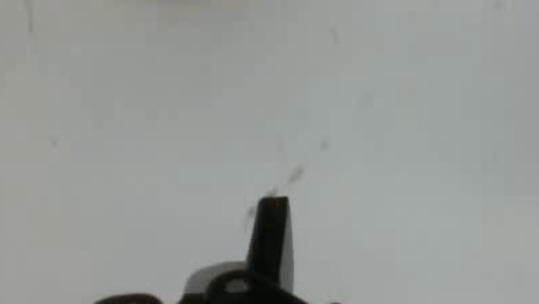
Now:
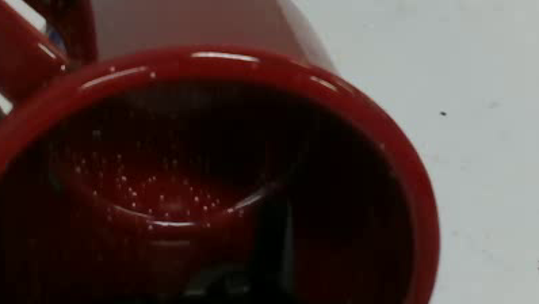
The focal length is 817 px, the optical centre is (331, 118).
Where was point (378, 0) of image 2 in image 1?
out of view
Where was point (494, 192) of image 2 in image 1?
out of view
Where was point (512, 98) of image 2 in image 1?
out of view
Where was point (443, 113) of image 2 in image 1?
out of view
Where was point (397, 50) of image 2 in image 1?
out of view
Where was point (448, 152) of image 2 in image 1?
out of view
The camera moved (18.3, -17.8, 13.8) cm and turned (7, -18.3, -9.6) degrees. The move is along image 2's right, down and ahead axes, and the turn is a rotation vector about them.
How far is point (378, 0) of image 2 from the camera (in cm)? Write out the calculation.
Same point in image 1: out of view, so can't triangulate
Depth by eye ~ 51.2 cm
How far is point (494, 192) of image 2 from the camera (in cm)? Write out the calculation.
Same point in image 1: out of view, so can't triangulate
Depth by eye ~ 43.8 cm
